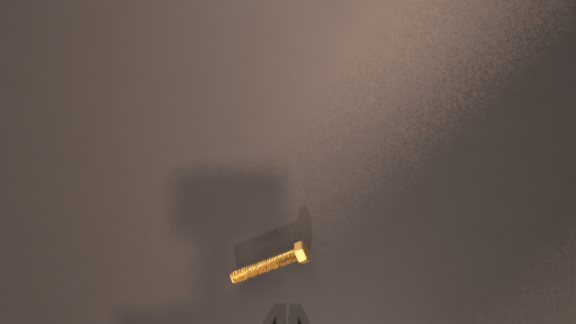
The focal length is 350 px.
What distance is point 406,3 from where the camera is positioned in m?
0.152

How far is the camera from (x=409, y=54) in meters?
0.153

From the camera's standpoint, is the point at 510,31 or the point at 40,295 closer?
the point at 510,31

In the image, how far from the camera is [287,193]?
17.1 cm

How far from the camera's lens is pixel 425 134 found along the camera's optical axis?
0.507ft

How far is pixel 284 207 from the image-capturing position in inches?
6.79

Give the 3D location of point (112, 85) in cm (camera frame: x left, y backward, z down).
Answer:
(9.6, -18.9, -4.2)

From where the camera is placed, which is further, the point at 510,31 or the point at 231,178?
the point at 231,178

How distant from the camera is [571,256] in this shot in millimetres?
145

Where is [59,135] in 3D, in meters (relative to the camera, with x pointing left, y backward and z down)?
(0.132, -0.200, -0.015)

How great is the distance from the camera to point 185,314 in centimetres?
19.1

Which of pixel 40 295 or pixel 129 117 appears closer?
pixel 129 117

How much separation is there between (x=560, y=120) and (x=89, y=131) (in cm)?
23.0

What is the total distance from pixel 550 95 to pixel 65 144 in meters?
0.243

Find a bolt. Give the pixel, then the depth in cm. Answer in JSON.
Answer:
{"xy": [273, 263], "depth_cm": 16.9}

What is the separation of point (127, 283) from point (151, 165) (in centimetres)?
7.0

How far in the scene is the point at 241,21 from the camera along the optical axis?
0.556 ft

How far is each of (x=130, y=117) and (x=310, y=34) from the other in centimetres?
10.5
